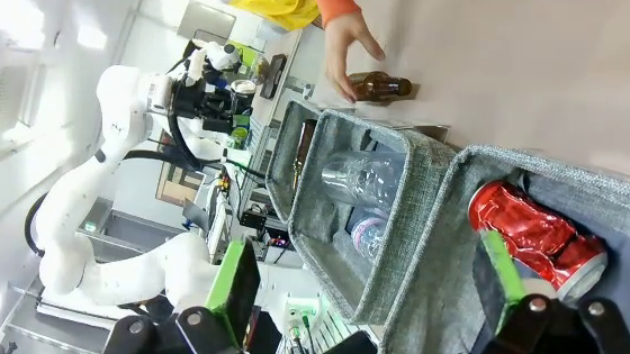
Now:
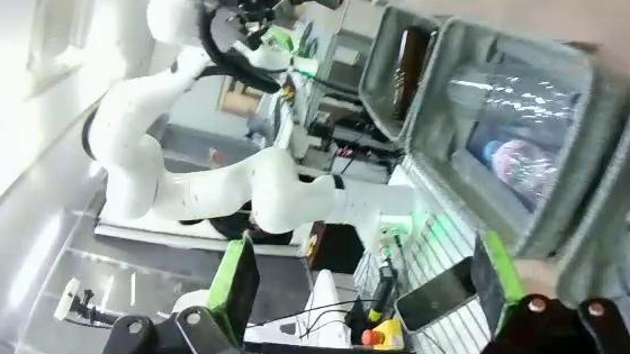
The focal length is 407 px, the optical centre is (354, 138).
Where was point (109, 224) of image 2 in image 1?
[51, 304]
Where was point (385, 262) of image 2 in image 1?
[294, 342]
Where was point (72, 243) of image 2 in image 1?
[13, 319]
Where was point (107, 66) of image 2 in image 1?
[53, 147]
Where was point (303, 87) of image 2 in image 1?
[235, 177]
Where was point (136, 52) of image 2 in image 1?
[83, 135]
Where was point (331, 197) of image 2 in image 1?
hidden
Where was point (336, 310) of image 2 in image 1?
out of view
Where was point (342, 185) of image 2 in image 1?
hidden
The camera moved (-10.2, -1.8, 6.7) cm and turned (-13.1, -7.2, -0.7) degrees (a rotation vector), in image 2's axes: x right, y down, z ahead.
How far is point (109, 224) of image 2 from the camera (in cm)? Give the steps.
In image 1: (51, 304)
Lens distortion: too large to triangulate
Depth by eye ~ 301.6 cm
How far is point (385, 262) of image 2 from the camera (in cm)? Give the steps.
In image 1: (294, 342)
Lens distortion: too large to triangulate
Depth by eye ~ 95.3 cm
